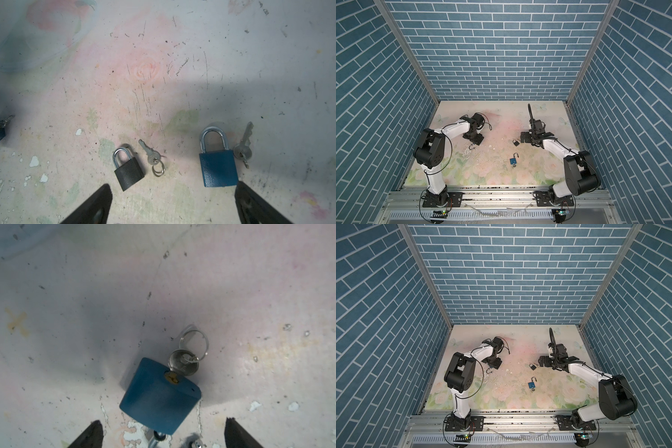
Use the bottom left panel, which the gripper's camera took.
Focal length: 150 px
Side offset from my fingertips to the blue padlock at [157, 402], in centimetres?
Left 0.2 cm
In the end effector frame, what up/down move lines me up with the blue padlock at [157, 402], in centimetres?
Up 1.1 cm
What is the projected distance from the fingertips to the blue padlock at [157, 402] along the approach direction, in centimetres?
0.8 cm
